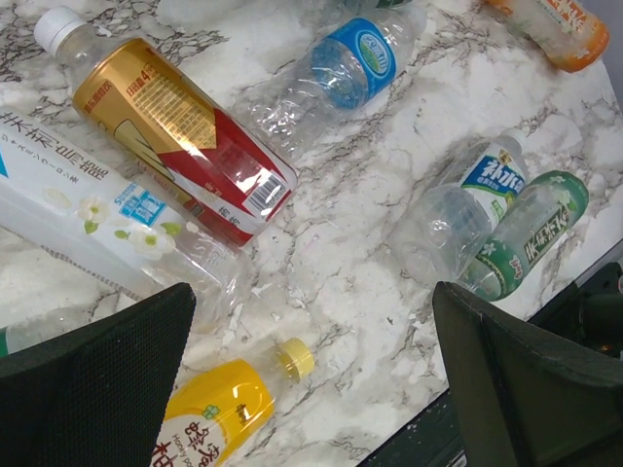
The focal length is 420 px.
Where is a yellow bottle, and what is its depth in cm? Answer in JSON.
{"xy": [221, 408], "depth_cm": 26.5}
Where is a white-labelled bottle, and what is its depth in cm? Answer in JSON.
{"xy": [9, 167], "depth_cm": 22.0}
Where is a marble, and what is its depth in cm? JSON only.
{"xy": [479, 85], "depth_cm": 48.6}
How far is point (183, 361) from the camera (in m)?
0.307
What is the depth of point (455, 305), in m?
0.127
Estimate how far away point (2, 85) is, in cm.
27.3
